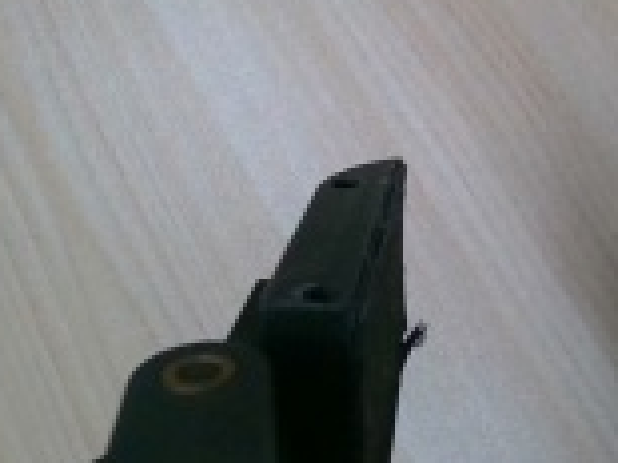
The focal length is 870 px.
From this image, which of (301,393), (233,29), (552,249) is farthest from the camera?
(233,29)

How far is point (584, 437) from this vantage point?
14.0cm

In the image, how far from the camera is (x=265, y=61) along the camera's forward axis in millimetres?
170

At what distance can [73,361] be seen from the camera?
184mm

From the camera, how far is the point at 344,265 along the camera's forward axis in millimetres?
80

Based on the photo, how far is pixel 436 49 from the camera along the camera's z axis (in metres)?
0.155

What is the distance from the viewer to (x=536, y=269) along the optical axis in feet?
0.475

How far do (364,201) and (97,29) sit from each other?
11.4 centimetres

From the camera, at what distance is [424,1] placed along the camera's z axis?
6.17 inches

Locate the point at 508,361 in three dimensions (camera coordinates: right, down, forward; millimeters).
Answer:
(34, 22, 146)

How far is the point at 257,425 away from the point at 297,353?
1.0 cm

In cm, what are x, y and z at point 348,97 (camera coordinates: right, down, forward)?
(0.8, -2.5, 16.2)

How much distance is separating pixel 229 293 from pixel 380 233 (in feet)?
0.282

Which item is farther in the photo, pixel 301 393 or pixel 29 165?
pixel 29 165

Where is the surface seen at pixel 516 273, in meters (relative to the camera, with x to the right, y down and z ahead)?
(0.036, 0.007, 0.146)

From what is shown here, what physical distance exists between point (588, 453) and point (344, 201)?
7.4cm

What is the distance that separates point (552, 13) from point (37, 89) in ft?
0.358

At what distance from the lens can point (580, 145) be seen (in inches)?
5.62

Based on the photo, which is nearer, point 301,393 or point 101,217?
point 301,393

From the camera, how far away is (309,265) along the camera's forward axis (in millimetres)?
81

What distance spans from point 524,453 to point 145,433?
0.308ft

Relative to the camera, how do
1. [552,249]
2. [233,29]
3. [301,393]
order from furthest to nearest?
1. [233,29]
2. [552,249]
3. [301,393]
